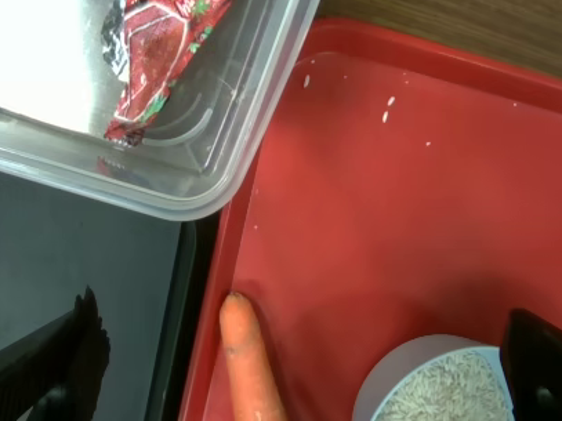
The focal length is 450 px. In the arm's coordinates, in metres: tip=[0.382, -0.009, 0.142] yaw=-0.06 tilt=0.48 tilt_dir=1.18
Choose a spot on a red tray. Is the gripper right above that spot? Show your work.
Red tray: pixel (535, 195)
Spot straight below the gripper: (255, 235)
Gap right in the picture ≈ 0.170 m
Gap up in the picture ≈ 0.022 m
Picture right, in the arm's axes = (cos(yaw), sin(yaw)) = (cos(-0.06), sin(-0.06)) = (0.998, -0.060)
Picture up, in the arm's axes = (-sin(yaw), cos(yaw)) = (0.060, 0.998)
Move = gap right * picture right + gap up * picture up = 0.170 * (0.998, -0.060) + 0.022 * (0.060, 0.998) = (0.171, 0.012) m
New position = tip + move = (0.382, -0.009) + (0.171, 0.012) = (0.553, 0.003) m
Distance to move = sqrt(0.171^2 + 0.012^2) = 0.171 m
Lined up (within 0.02 m)? 0.171 >= 0.02, so no
